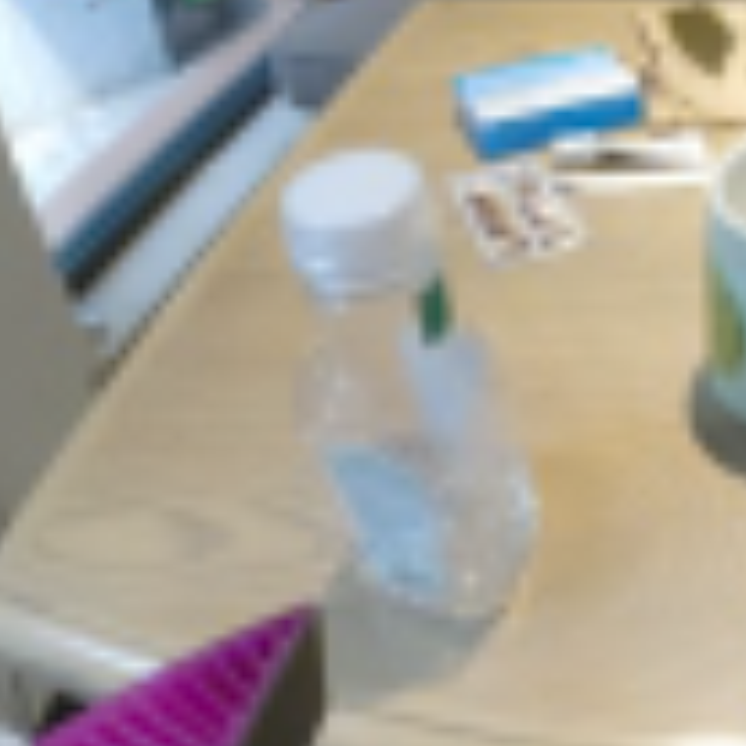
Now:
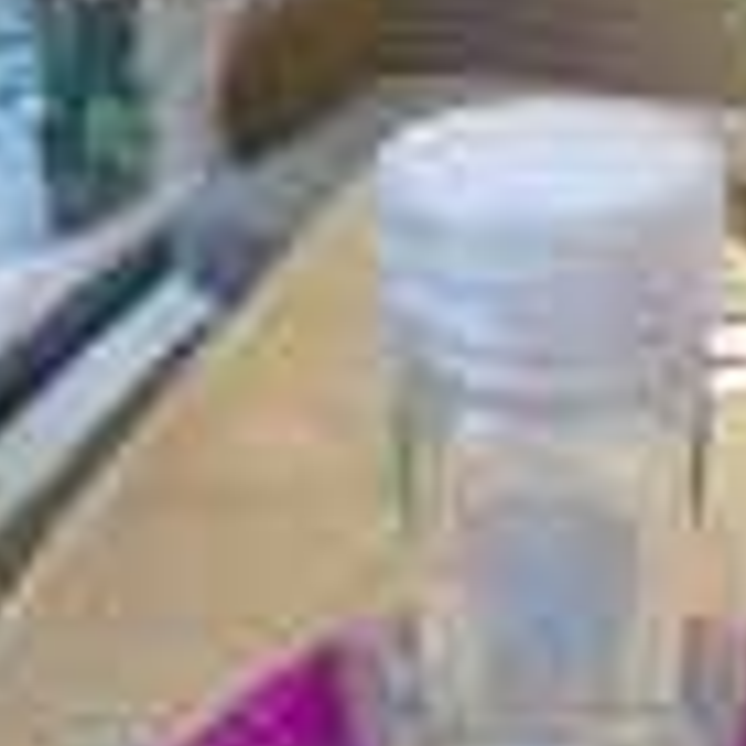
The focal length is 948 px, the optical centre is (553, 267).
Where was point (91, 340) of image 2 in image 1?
[208, 159]
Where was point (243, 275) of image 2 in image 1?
[324, 95]
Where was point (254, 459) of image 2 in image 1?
hidden
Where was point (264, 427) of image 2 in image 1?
hidden
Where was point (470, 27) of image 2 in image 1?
out of view
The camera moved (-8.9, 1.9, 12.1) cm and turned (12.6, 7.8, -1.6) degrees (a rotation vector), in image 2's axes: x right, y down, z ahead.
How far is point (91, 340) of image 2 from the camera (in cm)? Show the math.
In image 1: (208, 159)
Lens distortion: too large to triangulate
Depth ≈ 122.1 cm
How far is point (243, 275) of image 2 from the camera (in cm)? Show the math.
In image 1: (324, 95)
Lens distortion: too large to triangulate
Depth ≈ 111.3 cm
